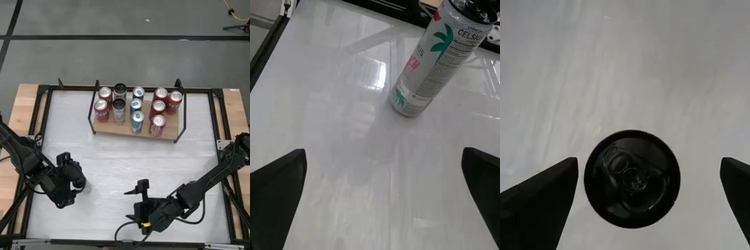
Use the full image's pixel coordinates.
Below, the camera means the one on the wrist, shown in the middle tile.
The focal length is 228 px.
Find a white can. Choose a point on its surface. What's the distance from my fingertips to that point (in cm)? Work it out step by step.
Where the fingertips would meet: pixel (384, 164), depth ~ 10.9 cm
White can: pixel (433, 59), depth ~ 24.5 cm
Forward = object depth - fingertip depth = 24.5 - 10.9 = 13.6 cm
Right of the fingertips ~ 6.6 cm
Down from the fingertips ~ -9.0 cm
Distance = sqrt(forward**2 + right**2 + down**2) = sqrt(13.6**2 + 6.6**2 + (-9.0)**2) = 17.6 cm
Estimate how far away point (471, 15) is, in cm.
20.0
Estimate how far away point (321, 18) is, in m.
0.414
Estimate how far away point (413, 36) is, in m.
0.465
